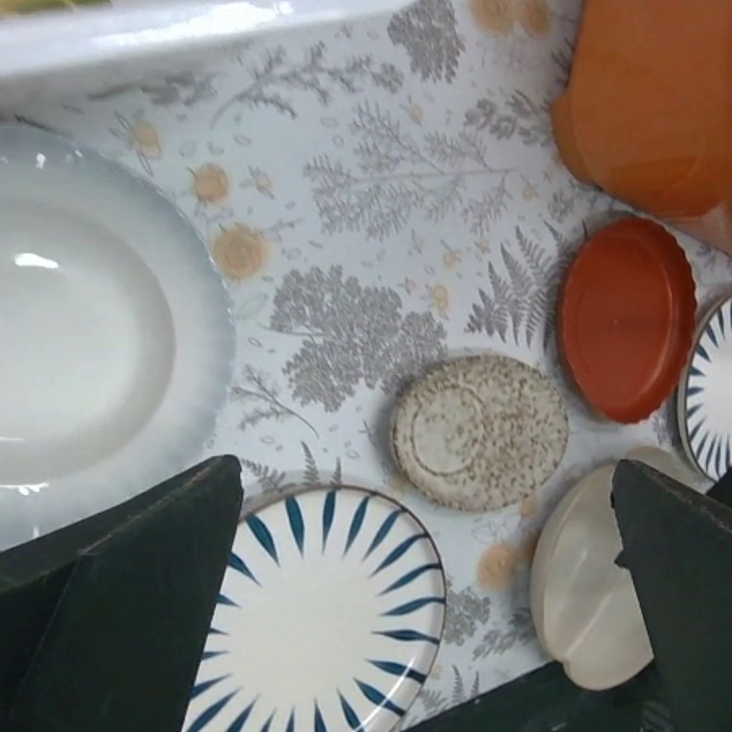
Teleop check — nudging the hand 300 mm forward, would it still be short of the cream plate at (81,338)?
No
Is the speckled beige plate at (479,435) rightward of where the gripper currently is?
Yes
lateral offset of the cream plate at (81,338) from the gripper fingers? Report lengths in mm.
Roughly 169 mm to the left for the cream plate at (81,338).
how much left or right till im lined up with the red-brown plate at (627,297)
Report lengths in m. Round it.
Roughly 0.17 m to the right for the red-brown plate at (627,297).
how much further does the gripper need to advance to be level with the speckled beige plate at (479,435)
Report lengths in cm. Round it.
Roughly 20 cm.
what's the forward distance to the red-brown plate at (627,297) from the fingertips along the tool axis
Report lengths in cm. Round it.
I'd say 34 cm.
